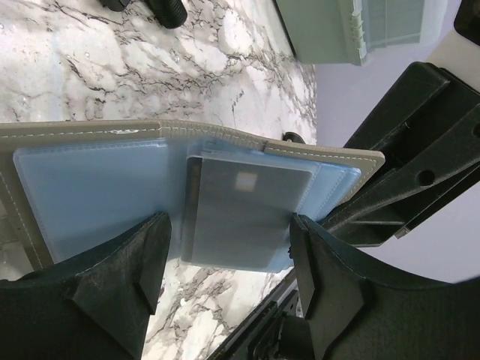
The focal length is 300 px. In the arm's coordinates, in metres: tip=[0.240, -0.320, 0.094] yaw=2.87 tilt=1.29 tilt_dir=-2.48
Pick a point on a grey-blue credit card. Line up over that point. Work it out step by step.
Grey-blue credit card: at (247, 202)
Spot straight below the gripper: (229, 220)
Gap right in the picture ≈ -0.007 m (measured in the arm's xy plane; from this camera angle, the point appears right of the landing spot)
Gap up in the picture ≈ 0.010 m
Picture right, in the arm's axes = (cos(yaw), sin(yaw)) = (cos(2.87), sin(2.87)) = (-0.963, 0.268)
Picture up, in the arm's axes = (-sin(yaw), cos(yaw)) = (-0.268, -0.963)
Move = gap right * picture right + gap up * picture up = -0.007 * (-0.963, 0.268) + 0.010 * (-0.268, -0.963) = (0.004, -0.012) m
New position = tip + move = (0.240, -0.320) + (0.004, -0.012) = (0.244, -0.332) m
Length of the move = sqrt(0.004^2 + (-0.012)^2) = 0.013 m
Lined up to begin with (within 0.02 m)? 0.013 < 0.02, so yes
